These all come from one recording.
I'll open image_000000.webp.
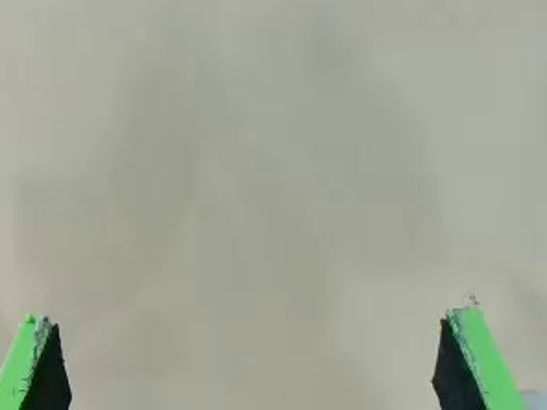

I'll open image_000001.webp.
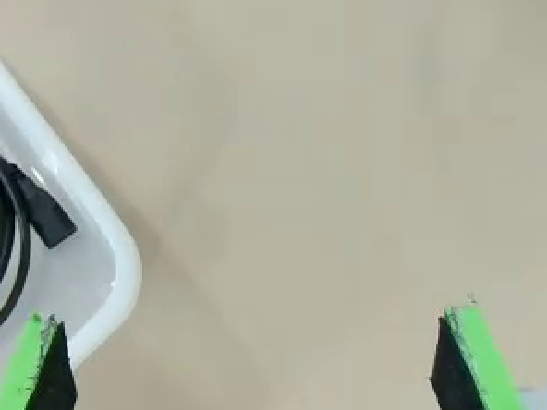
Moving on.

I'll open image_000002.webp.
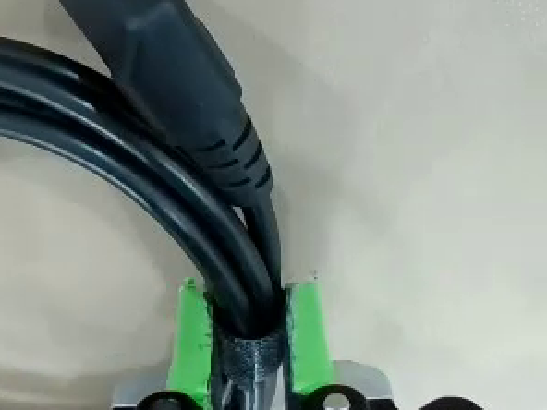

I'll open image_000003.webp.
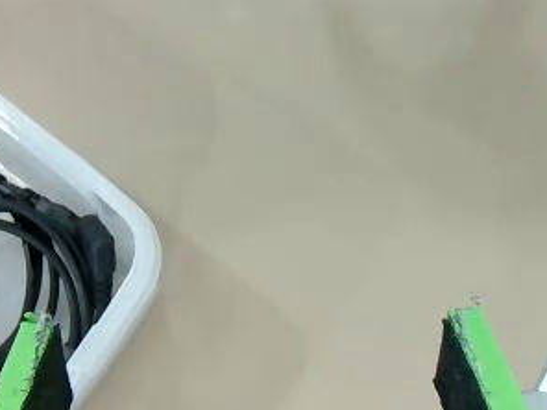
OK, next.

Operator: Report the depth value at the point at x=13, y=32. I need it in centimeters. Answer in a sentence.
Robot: It's roughly 51.1 centimetres from the lens.
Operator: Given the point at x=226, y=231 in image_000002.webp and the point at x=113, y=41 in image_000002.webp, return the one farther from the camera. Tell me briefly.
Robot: The point at x=226, y=231 in image_000002.webp.
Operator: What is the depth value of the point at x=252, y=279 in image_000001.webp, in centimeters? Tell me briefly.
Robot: Looks like 43.3 centimetres.
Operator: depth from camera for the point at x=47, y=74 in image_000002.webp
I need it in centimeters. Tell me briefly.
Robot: Approximately 11.8 centimetres.
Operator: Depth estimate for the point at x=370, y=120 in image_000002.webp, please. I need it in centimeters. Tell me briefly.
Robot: Around 14.7 centimetres.
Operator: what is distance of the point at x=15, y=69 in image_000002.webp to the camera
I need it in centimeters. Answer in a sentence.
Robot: That's 11.7 centimetres.
